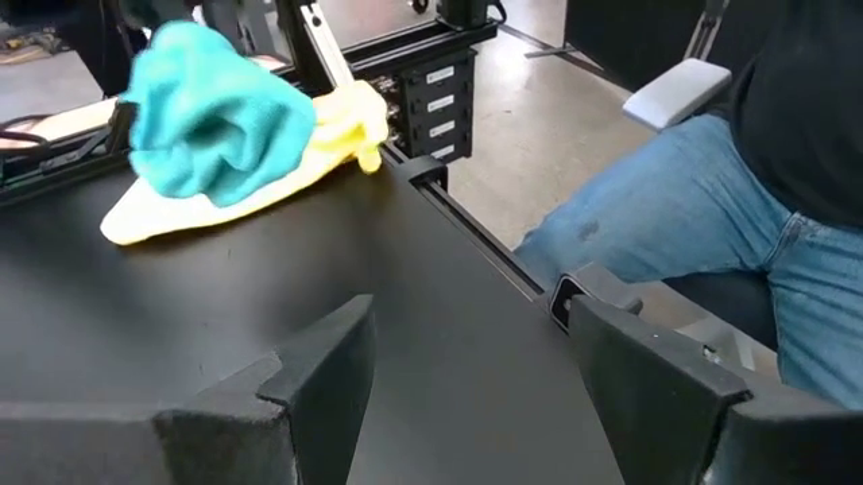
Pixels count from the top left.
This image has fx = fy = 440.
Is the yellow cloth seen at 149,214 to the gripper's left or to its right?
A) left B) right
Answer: A
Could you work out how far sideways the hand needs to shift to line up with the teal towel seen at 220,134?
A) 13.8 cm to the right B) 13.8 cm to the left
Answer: B
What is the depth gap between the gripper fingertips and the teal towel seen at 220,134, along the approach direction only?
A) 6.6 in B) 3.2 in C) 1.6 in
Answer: A
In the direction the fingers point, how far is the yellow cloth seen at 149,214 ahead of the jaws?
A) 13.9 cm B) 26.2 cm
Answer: B
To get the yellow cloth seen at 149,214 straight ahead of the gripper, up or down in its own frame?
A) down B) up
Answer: A
